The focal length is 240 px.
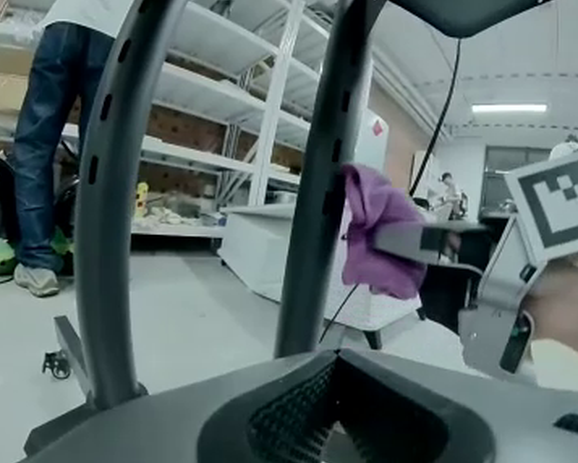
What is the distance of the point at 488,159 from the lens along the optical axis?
4113 millimetres

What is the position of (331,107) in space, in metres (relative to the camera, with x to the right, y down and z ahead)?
(0.038, -0.119, 0.217)

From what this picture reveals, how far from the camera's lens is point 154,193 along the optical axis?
1.809 m

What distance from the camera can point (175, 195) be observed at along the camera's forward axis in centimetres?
191.4

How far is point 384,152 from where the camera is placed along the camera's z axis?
253.5cm

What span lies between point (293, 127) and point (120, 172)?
1781 millimetres

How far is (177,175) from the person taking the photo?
190.4 cm

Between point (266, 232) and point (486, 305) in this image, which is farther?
point (266, 232)

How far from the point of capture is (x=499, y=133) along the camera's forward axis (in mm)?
3830

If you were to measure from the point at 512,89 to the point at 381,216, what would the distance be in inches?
182.49

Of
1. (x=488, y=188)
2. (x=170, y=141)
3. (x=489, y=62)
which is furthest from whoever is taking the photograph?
(x=488, y=188)

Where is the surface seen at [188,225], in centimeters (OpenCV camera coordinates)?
(-58.2, -3.3, 139.9)

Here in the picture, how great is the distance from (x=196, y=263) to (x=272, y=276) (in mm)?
566

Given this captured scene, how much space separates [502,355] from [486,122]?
5.802 metres

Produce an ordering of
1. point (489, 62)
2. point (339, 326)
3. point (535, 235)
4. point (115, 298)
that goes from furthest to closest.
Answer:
point (489, 62) > point (339, 326) > point (115, 298) > point (535, 235)

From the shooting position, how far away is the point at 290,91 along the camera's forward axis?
2.112m

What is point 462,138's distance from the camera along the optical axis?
4.364 meters

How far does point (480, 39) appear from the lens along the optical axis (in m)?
1.977

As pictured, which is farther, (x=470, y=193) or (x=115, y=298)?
(x=470, y=193)

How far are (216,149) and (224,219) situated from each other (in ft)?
2.482

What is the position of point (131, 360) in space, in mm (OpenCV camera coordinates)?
(-163, 128, 217)

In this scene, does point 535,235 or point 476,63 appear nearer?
point 535,235

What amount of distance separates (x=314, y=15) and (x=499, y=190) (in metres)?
4.708
